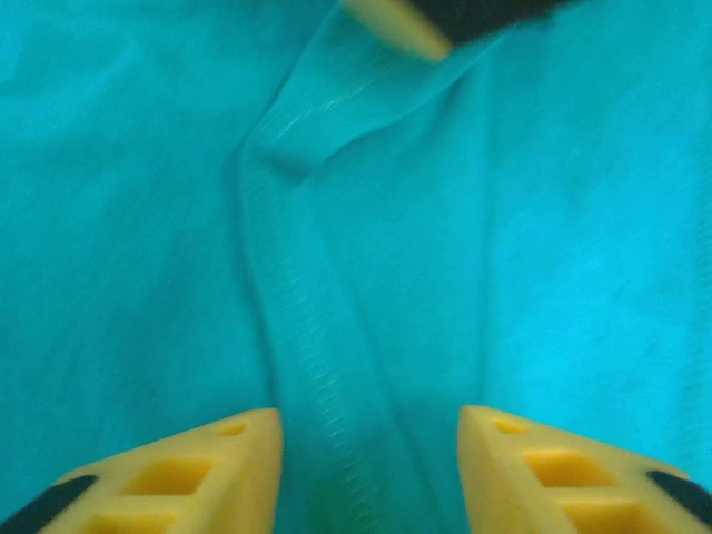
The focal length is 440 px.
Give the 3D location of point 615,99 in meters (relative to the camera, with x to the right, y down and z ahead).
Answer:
(0.073, -0.048, 0.124)

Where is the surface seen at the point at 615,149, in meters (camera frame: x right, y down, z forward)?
(0.071, -0.033, 0.121)

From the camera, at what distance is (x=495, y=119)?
0.404 ft

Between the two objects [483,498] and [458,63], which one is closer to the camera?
[483,498]

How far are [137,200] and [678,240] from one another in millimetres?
147

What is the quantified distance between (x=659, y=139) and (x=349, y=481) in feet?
0.41

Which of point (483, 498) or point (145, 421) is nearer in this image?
point (483, 498)

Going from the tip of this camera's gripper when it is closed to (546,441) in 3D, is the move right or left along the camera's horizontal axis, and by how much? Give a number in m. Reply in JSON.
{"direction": "right", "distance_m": 0.030}

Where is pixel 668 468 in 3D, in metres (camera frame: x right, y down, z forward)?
(0.045, 0.030, 0.064)

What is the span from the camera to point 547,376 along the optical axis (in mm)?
109

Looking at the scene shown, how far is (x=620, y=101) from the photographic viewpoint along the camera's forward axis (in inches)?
4.89

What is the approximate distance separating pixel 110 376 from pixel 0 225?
5.3cm

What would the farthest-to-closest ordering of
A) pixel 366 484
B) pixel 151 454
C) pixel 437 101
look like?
pixel 437 101 > pixel 366 484 > pixel 151 454

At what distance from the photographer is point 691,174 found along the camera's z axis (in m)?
0.12

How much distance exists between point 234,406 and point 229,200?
0.05 meters

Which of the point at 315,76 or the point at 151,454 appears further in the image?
the point at 315,76

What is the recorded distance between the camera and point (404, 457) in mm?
105

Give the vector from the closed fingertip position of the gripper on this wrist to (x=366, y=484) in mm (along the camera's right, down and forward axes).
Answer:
(0, 17, 11)

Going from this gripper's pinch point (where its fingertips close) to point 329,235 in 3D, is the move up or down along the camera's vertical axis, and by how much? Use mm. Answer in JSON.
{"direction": "up", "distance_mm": 44}

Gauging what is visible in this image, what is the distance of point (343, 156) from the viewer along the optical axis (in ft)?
0.40

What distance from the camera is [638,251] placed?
4.54 inches

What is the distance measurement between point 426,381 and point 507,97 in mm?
83

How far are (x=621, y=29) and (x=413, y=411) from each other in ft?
0.41

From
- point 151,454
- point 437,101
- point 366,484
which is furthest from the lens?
point 437,101

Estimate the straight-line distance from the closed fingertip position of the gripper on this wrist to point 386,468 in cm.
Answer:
1.9

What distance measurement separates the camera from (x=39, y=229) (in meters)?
0.12

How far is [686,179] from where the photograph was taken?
0.392 ft
